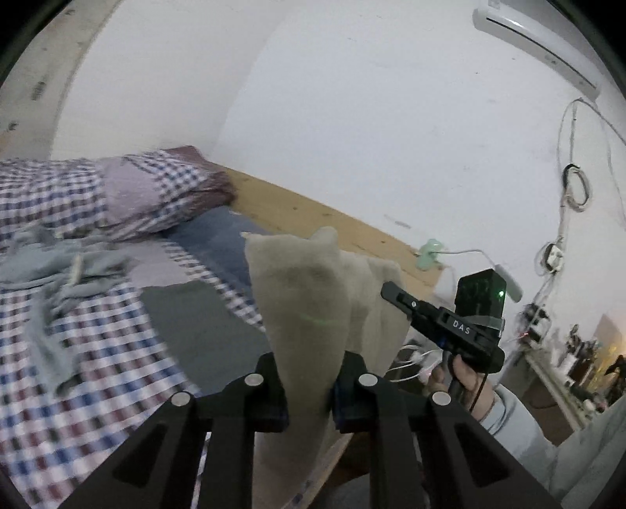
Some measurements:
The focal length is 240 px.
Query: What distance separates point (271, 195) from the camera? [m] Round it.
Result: approx. 1.13 meters
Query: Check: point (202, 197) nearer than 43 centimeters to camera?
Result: no
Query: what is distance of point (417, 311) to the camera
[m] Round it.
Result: approx. 0.20 meters
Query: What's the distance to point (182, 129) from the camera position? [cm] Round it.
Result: approx. 109 centimeters
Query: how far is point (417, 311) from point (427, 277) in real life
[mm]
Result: approx. 740 millimeters
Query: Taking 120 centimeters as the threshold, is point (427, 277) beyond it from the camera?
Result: no
